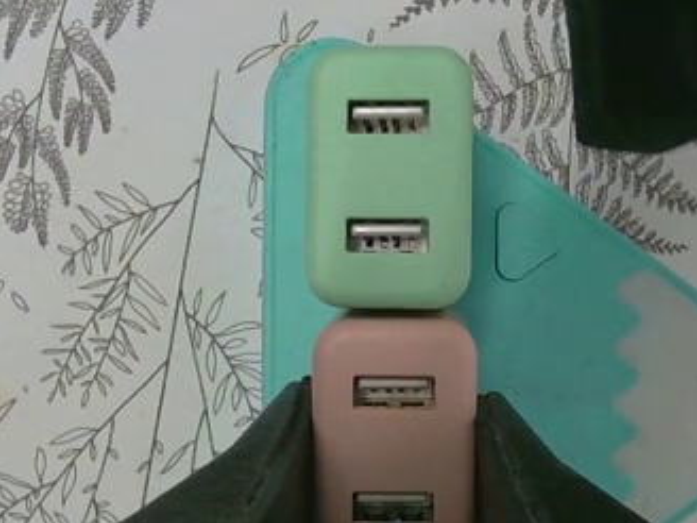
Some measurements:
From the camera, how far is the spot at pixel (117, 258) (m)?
about 0.198 meters
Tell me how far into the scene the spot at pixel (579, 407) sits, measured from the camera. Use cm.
about 17.6 centimeters
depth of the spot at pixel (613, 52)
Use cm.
about 9.1 centimeters
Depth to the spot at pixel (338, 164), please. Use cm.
about 13.0 centimeters
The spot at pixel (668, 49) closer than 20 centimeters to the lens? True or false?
true
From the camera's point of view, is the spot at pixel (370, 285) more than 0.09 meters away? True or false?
true
